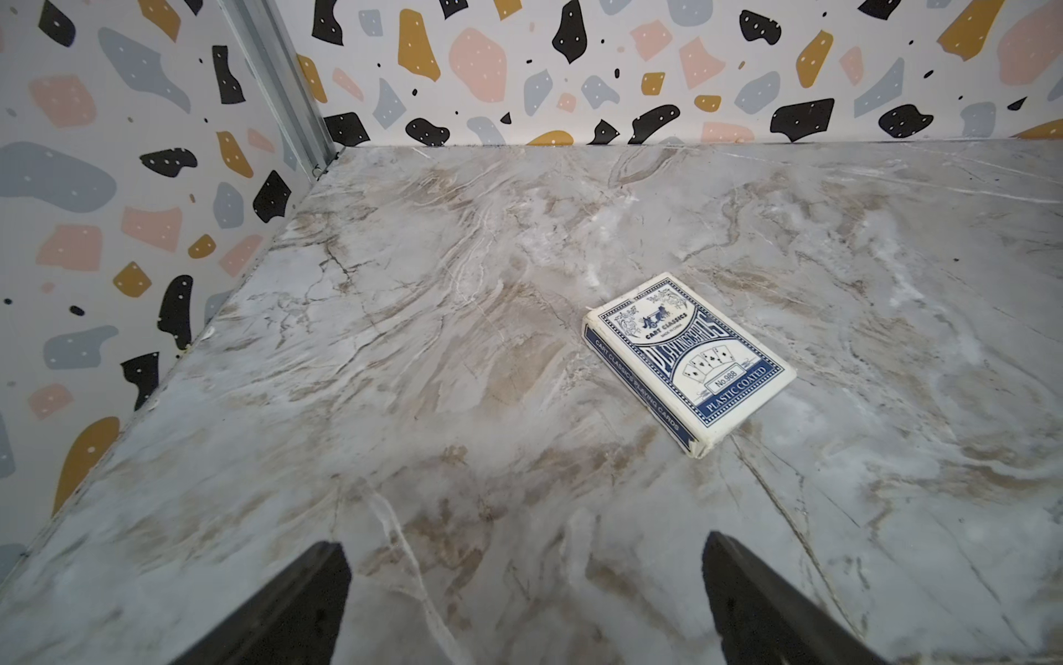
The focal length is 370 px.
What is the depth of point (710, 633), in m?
0.14
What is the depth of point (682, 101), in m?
0.38
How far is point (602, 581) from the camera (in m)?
0.16
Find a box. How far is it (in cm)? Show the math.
Position in the image: (699, 370)
Endpoints: (632, 290), (745, 417)
Size in the image = sqrt((745 - 632)**2 + (417 - 290)**2) = 170 px
True size ~ 8.8 cm
Distance = focal length * true size / size in the image = 370 * 8.8 / 170 = 19.2 cm
